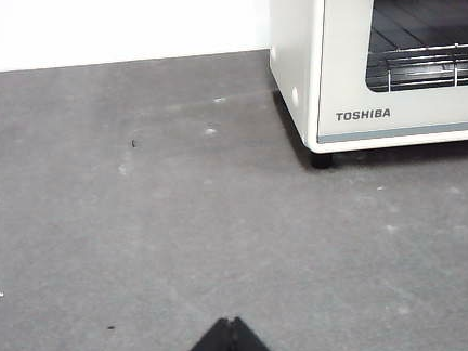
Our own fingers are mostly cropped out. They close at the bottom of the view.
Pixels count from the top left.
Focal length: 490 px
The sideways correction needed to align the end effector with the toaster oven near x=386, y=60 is 11.2 cm right.
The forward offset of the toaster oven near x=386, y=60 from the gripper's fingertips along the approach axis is 26.0 cm.
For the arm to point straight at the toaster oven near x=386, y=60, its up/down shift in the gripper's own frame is 6.5 cm up.
